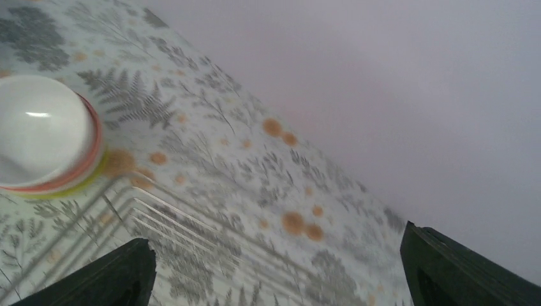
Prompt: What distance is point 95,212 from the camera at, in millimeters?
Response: 347 mm.

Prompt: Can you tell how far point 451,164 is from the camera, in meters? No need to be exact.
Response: 0.41 m.

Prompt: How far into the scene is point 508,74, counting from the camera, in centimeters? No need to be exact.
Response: 30 cm.

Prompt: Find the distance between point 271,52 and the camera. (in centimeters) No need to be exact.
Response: 45 cm.

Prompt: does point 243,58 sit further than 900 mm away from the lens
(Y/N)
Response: N.

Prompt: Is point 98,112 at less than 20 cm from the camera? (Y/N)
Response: N.

